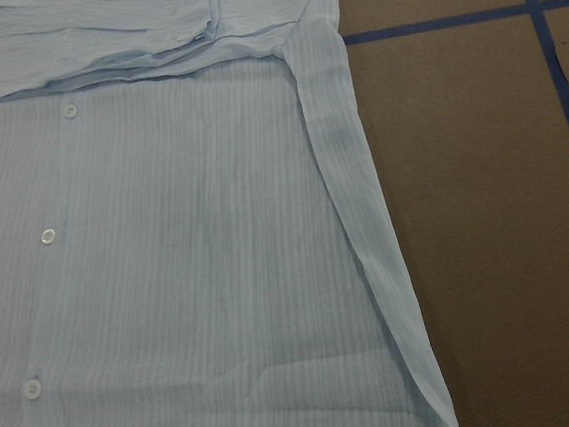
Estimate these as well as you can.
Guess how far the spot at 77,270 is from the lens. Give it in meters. 0.340 m from the camera.
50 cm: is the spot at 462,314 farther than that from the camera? no
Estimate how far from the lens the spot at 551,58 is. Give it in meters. Looks like 0.333 m.
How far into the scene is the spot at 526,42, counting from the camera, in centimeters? About 34.2 cm.
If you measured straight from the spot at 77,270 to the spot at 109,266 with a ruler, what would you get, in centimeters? Looks like 2.5 cm.
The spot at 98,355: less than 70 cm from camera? yes
